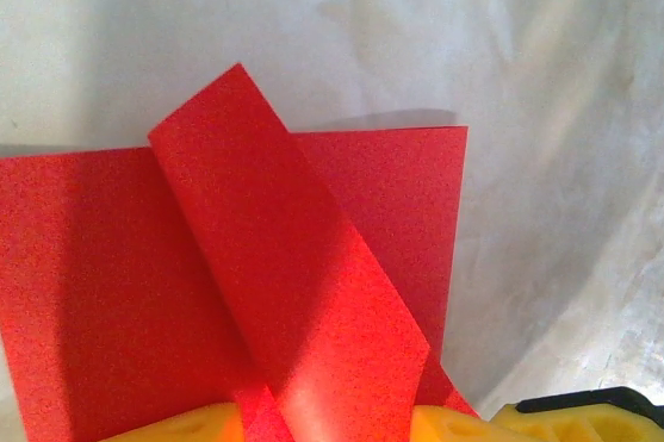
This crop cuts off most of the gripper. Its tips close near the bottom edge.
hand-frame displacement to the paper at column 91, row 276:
Left by 34 millimetres, up by 39 millimetres, back by 10 millimetres
